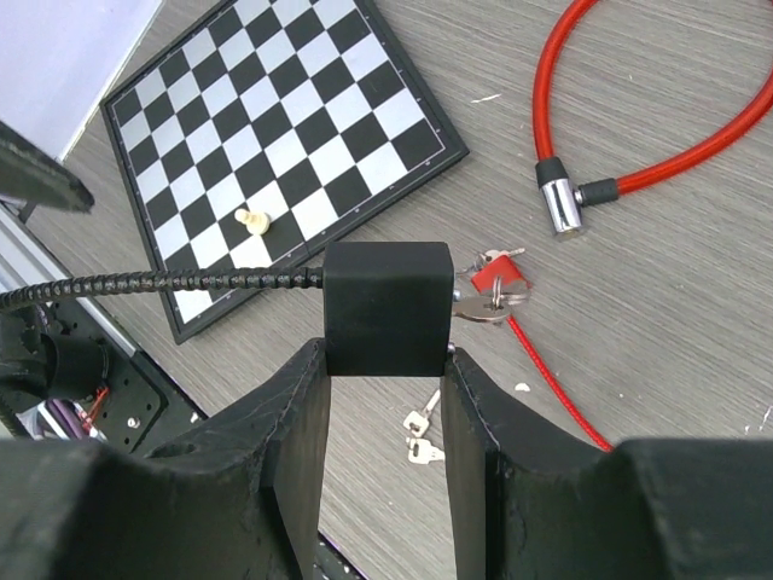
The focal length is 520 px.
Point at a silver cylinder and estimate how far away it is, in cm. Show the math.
Position in the image: (559, 196)
Edge pixels: (555, 180), (572, 235)
Apparent size = √((572 - 555)² + (235 - 180)²) = 58 px
Real size ≈ 4.3 cm
Distance from the camera = focal length × real size / apparent size = 520 × 4.3 / 58 = 38.6 cm
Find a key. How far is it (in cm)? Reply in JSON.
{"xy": [425, 453], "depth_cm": 40.1}
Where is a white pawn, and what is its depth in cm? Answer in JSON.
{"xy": [254, 220], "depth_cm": 46.3}
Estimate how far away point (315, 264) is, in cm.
46.5
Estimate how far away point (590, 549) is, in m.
0.04
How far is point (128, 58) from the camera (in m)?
0.68
